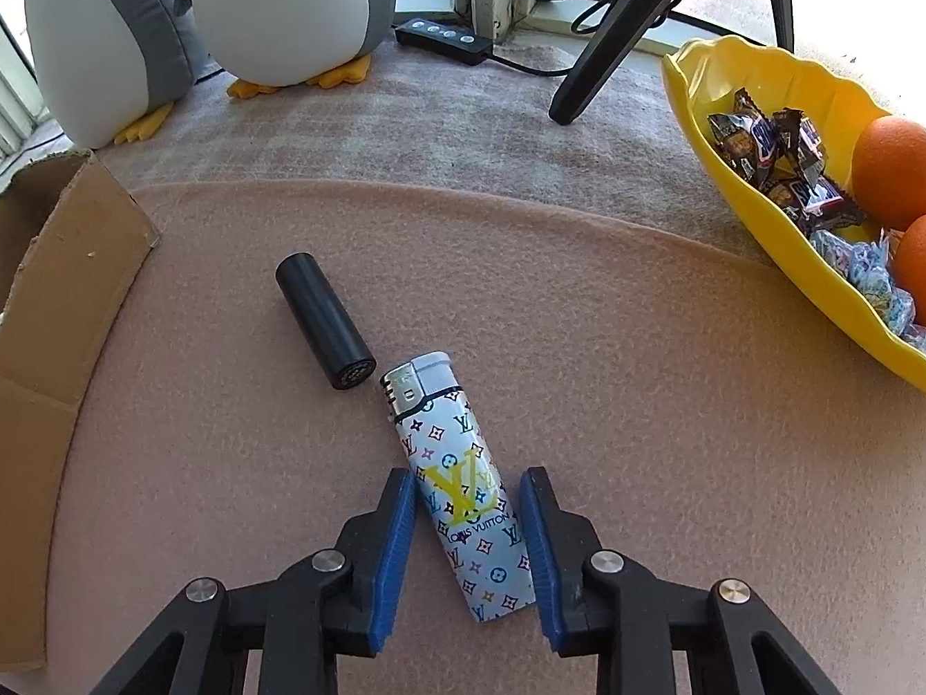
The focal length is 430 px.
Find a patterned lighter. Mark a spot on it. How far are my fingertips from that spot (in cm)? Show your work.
Where the fingertips would meet: at (470, 488), depth ≈ 12.9 cm
Patterned lighter: at (477, 525), depth ≈ 11.3 cm
Ahead = object depth − fingertip depth = 11.3 − 12.9 = -1.6 cm
Right of the fingertips ≈ 0.2 cm
Down from the fingertips ≈ 0.6 cm
Total distance = √(ahead² + right² + down²) = √((-1.6)² + 0.2² + 0.6²) = 1.7 cm
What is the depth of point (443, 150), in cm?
18.1
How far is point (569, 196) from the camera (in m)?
0.168
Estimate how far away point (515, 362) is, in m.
0.141
